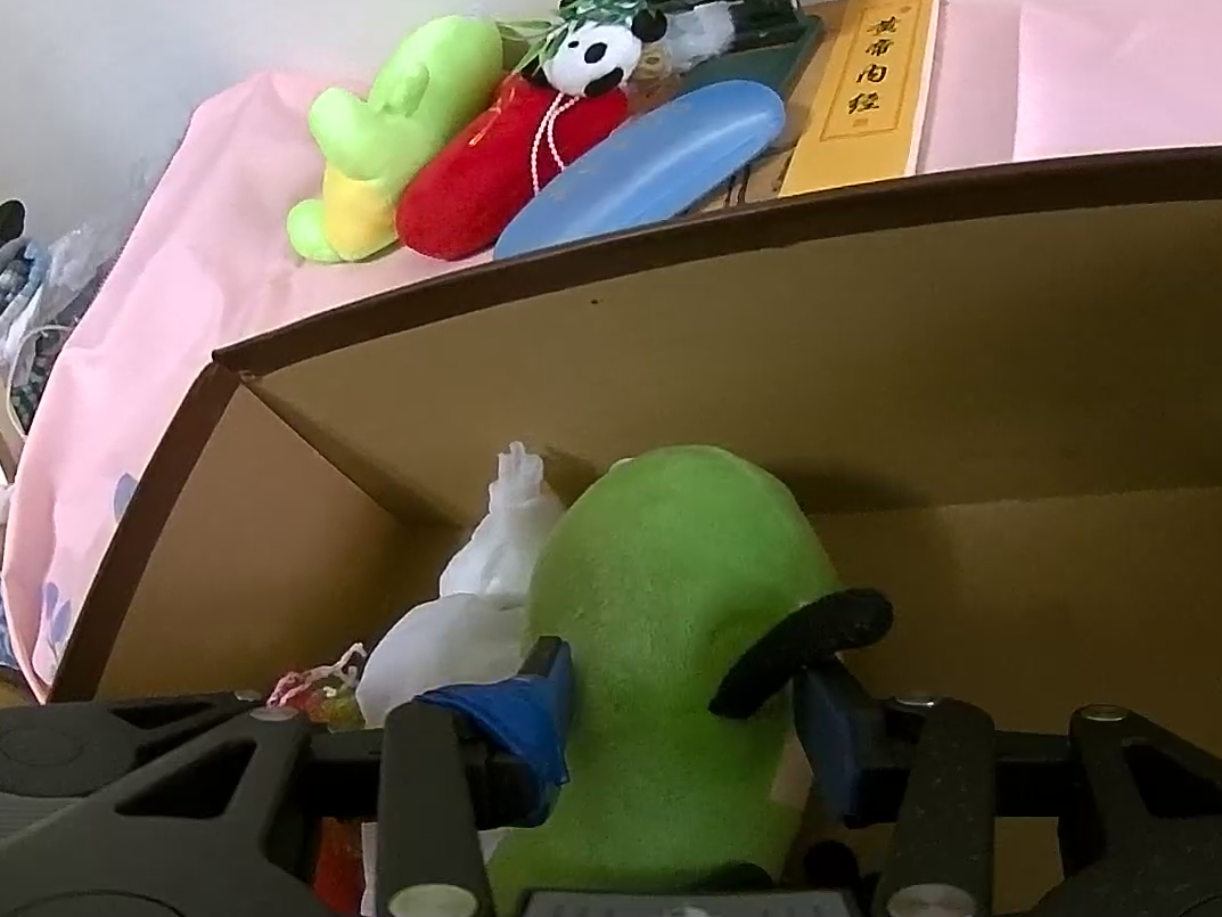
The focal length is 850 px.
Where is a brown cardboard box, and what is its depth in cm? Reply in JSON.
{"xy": [1100, 411], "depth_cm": 19.6}
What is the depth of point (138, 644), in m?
0.207
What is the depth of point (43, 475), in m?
0.508
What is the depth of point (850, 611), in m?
0.129
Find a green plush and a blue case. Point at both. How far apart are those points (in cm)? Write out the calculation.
Green plush: pixel (689, 550), depth ≈ 14.5 cm
Blue case: pixel (664, 158), depth ≈ 36.1 cm
Gap in the image plane ≈ 14.6 cm
Depth gap = 36.1 − 14.5 = 21.6 cm
Total distance = √(gap in the image plane² + depth gap²) = √(14.6² + 21.6²) = 26.1 cm
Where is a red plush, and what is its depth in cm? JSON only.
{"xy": [461, 201], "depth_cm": 45.1}
